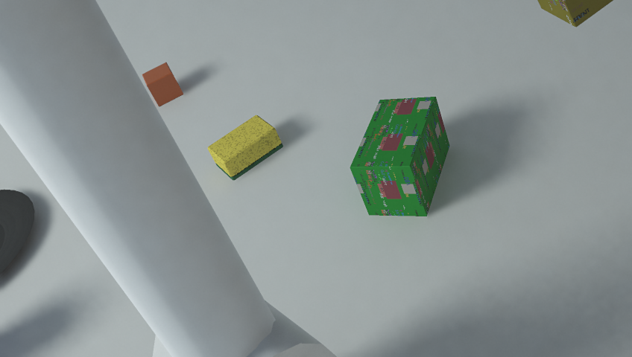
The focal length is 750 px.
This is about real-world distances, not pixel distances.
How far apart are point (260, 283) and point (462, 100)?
0.368 metres

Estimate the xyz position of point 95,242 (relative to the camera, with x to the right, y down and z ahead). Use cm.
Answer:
(-14.2, 4.1, 48.4)

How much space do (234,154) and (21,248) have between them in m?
0.333

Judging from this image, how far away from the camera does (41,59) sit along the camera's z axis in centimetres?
39.4

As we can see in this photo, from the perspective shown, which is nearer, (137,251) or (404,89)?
(137,251)

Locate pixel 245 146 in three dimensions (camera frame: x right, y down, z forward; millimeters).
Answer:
(-96, -43, 1027)

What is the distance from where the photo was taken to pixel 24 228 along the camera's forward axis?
3.599ft

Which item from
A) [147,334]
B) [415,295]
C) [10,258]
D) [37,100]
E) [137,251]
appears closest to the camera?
[37,100]

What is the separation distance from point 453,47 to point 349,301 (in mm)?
470

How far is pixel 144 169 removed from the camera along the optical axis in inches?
17.89

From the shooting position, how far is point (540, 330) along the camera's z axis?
2.312 feet

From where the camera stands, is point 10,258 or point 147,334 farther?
point 10,258

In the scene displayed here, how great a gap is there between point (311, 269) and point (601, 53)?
18.78 inches

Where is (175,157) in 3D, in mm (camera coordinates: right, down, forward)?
(-90, -14, 481)

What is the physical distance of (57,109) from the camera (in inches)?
16.22

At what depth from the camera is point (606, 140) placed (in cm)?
86.0

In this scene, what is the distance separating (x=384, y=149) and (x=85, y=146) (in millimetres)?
471

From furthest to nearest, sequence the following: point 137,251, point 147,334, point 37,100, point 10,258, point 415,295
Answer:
point 10,258 → point 147,334 → point 415,295 → point 137,251 → point 37,100

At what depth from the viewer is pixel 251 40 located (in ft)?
4.364

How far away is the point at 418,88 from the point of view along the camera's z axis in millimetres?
1057

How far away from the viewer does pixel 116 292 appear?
94.5 cm

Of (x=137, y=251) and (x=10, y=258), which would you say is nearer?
(x=137, y=251)

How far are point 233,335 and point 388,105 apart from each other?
44.2cm
